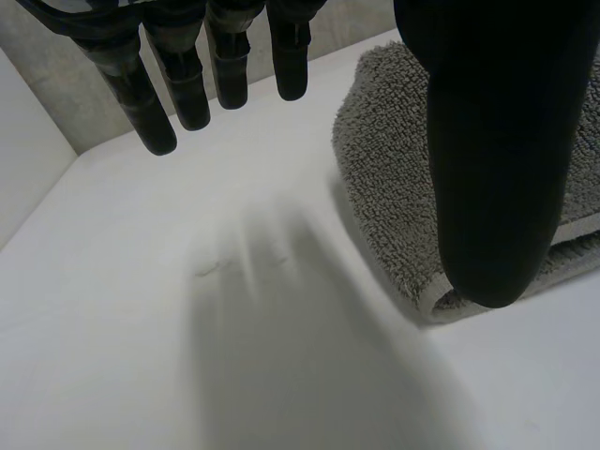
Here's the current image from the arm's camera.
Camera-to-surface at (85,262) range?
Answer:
The depth of the surface at (85,262) is 33.0 cm.
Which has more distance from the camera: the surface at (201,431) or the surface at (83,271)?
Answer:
Comparing how far the surface at (83,271) and the surface at (201,431) are from the camera, the farther is the surface at (83,271).
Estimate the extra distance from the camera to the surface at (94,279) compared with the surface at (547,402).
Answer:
The difference in camera distance, the surface at (94,279) minus the surface at (547,402), is 16.1 cm.
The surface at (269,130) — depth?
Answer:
The surface at (269,130) lies at roughly 44.9 cm from the camera.
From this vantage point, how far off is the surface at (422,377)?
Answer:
The photo places the surface at (422,377) at a depth of 15.6 cm.
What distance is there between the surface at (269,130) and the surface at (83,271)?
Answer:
Taking depth into account, the surface at (269,130) and the surface at (83,271) are 25.4 cm apart.
